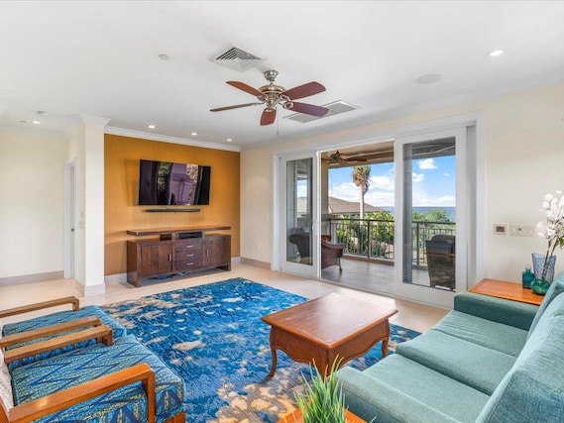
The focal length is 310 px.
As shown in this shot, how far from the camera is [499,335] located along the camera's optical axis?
7.08ft

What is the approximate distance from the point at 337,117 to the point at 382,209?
4628mm

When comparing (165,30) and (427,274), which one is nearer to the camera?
(165,30)

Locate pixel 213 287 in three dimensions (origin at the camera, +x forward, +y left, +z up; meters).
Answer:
(5.08, 1.12, -1.25)

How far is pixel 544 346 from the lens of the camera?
1079 millimetres

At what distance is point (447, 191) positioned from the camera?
13.2 ft

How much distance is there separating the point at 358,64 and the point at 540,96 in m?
2.04

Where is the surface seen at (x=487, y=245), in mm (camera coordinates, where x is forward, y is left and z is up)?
(3595, -2403, -395)

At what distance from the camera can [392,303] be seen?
433cm

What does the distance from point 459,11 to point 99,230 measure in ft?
17.1

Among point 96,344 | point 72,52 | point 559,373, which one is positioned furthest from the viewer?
point 72,52

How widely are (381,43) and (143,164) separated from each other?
14.9 feet

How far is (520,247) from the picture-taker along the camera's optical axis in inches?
132

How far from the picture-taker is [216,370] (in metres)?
2.61

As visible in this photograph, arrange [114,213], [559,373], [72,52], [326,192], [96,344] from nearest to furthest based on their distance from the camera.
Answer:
1. [559,373]
2. [96,344]
3. [72,52]
4. [114,213]
5. [326,192]

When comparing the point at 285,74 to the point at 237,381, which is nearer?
the point at 237,381

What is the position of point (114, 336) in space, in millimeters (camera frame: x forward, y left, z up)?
(2294, 1231, -919)

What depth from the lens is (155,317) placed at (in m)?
3.78

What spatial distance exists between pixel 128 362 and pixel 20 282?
5.05 meters

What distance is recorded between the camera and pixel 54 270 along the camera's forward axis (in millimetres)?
5753

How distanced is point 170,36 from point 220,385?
9.05 feet

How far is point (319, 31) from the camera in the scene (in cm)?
238

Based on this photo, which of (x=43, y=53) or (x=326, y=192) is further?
(x=326, y=192)
